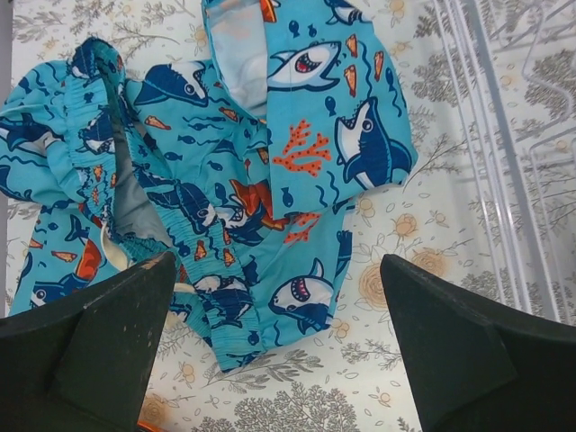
Q: Distance of the spot at pixel column 504, row 128 from the lens?
A: 30.3 cm
Q: Distance of the spot at pixel column 557, row 187 from the lens?
A: 29.1 cm
Q: Distance of the spot at pixel column 544, row 169 from the lens?
A: 29.5 cm
Q: Distance of the spot at pixel column 84, row 189 from the lens?
A: 30.3 cm
Q: Distance of the spot at pixel column 73, row 143 from the lens?
A: 30.2 cm
